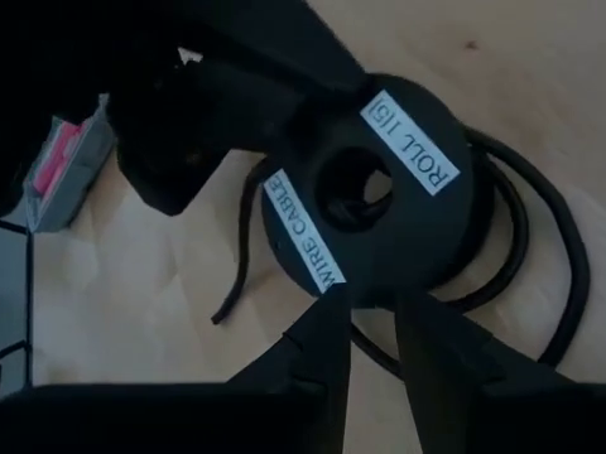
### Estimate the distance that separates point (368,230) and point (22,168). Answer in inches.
approx. 4.5 in

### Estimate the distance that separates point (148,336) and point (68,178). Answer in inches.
approx. 7.6 in

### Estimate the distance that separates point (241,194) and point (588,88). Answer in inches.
approx. 6.5 in

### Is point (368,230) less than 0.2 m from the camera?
yes

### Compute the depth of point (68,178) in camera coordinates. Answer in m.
approx. 0.370 m

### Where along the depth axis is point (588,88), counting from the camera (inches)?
approx. 4.7 in

